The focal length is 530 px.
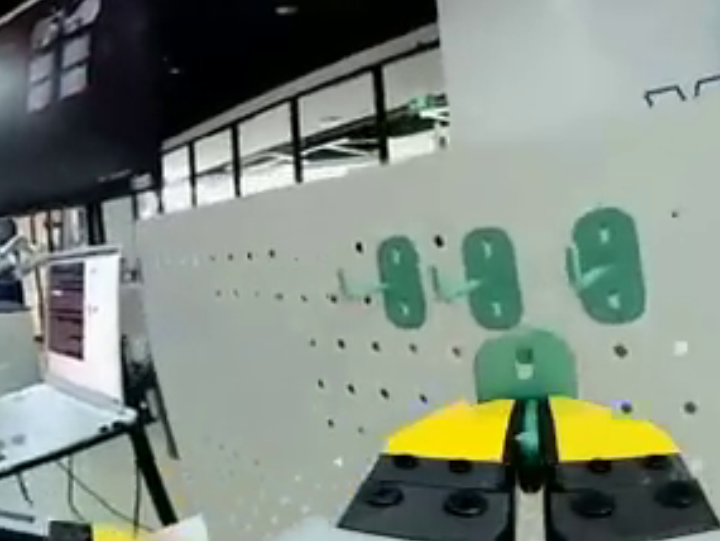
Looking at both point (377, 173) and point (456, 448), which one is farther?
point (377, 173)

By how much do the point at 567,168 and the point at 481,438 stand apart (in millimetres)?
134

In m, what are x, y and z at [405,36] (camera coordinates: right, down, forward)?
(0.287, -1.707, 3.669)

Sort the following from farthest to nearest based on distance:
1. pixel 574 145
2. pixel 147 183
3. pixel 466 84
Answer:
pixel 466 84 > pixel 147 183 > pixel 574 145

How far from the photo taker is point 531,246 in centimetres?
20.7

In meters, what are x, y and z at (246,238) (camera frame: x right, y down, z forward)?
(-0.076, -0.018, 0.350)

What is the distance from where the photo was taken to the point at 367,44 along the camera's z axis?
3.800 m

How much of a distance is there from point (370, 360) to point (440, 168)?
0.363 ft

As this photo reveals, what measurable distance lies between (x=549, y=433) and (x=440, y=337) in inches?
5.99

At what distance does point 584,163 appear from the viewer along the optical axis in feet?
0.610

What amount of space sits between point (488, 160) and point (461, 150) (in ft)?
0.049

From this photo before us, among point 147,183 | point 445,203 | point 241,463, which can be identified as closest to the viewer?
point 445,203

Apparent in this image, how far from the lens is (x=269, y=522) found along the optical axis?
16.08 inches

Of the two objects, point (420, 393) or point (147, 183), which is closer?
point (420, 393)

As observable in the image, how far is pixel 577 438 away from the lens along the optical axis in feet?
0.295

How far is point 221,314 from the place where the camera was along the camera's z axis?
1.280 ft

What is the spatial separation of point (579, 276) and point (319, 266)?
5.90 inches

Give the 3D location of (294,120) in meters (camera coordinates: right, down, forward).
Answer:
(-0.619, -1.298, 4.644)

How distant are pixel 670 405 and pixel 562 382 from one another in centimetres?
9.2

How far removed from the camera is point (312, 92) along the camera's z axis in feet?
14.614

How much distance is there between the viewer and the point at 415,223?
0.247m

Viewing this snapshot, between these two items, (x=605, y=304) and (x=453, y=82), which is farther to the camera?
(x=453, y=82)

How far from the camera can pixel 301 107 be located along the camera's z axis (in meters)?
4.580
